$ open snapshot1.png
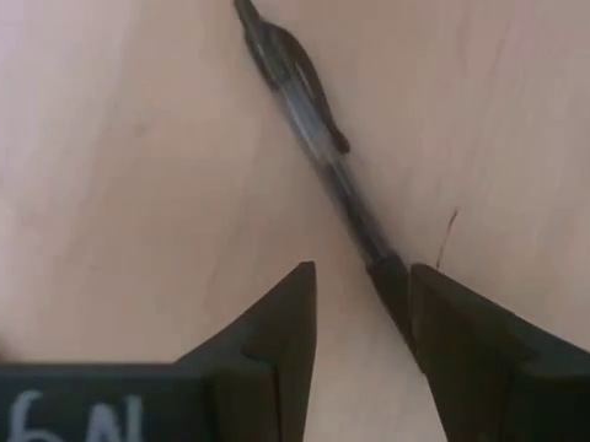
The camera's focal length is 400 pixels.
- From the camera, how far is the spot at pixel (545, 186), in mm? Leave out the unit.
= 119
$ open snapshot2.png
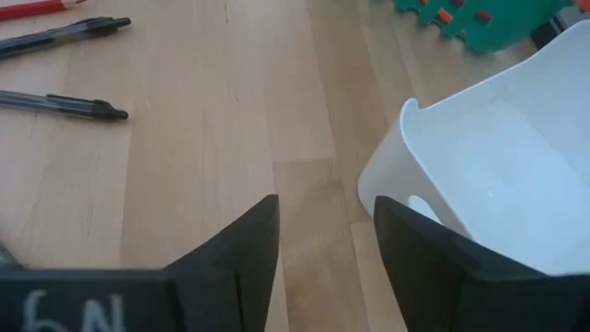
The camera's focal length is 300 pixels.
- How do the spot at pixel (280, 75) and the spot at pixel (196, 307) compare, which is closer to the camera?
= spot at pixel (196, 307)
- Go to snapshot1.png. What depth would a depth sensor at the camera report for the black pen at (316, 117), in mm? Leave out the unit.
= 122
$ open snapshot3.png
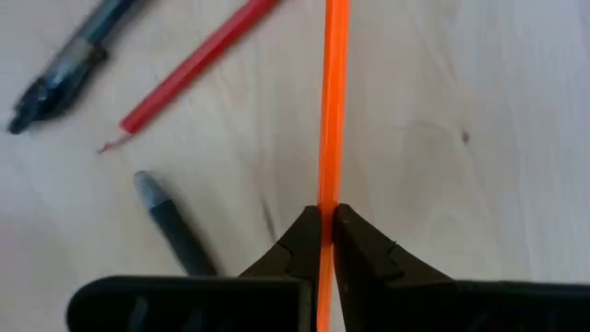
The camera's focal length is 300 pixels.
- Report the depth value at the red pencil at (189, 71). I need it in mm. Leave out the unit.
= 120
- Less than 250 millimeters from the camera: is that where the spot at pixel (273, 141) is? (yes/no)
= yes
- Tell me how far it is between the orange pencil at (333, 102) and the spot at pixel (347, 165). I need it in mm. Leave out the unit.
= 30
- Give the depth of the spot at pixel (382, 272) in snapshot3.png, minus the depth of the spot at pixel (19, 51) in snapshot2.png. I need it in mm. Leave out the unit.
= -143
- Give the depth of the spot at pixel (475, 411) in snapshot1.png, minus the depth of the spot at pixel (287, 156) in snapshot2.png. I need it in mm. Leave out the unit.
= -142
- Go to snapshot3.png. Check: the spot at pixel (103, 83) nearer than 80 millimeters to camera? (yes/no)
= no
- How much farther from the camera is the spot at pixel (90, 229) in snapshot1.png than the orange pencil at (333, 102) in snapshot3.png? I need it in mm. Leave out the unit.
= 27
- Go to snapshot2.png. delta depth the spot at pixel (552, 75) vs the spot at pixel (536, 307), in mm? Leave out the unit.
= 181
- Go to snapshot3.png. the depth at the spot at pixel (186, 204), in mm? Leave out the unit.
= 131
